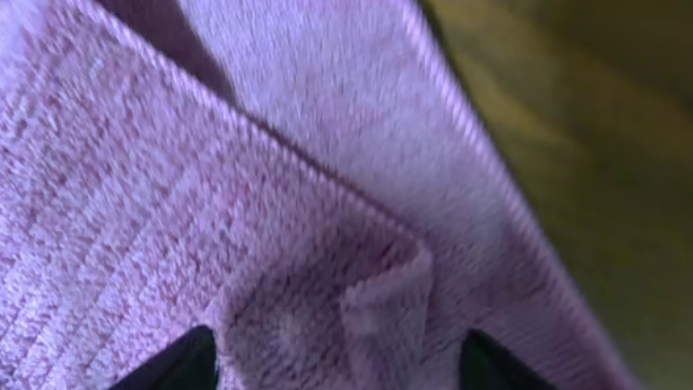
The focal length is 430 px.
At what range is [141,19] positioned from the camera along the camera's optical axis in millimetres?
105

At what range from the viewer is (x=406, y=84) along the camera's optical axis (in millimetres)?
106

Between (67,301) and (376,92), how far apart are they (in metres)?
0.094

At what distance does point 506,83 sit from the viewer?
108 millimetres

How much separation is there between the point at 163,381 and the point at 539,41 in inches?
4.35

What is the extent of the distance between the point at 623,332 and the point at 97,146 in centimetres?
14.1

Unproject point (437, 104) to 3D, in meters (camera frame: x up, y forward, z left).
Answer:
(0.022, 0.106, -0.022)

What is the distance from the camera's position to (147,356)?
107 mm

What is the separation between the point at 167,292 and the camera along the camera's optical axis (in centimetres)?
10.6

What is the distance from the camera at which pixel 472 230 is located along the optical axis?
0.354ft

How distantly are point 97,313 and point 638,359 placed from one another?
0.455 feet

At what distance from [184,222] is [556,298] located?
9.6cm

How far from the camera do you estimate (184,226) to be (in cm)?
10.5

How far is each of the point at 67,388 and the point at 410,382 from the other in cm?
8.9

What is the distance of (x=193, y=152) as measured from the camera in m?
0.105

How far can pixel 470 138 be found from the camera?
0.107 metres

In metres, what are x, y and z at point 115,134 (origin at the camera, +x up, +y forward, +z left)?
(0.015, 0.105, 0.058)

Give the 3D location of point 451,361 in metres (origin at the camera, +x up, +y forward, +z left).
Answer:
(-0.043, 0.109, -0.027)
